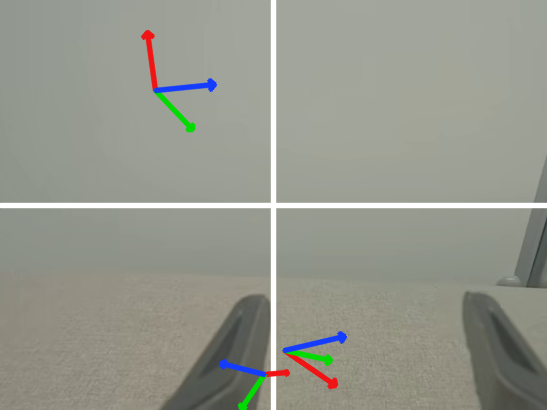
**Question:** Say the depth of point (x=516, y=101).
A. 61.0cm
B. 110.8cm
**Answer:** A

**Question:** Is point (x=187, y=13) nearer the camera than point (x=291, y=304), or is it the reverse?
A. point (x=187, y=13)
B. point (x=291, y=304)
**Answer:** B

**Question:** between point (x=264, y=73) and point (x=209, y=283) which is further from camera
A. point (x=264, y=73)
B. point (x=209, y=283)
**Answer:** A

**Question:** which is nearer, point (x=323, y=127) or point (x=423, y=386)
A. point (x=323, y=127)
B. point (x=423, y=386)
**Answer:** B

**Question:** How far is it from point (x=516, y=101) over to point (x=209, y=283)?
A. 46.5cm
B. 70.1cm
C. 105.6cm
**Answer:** A

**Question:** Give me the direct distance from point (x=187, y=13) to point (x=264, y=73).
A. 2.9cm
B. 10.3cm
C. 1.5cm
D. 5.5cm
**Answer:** B

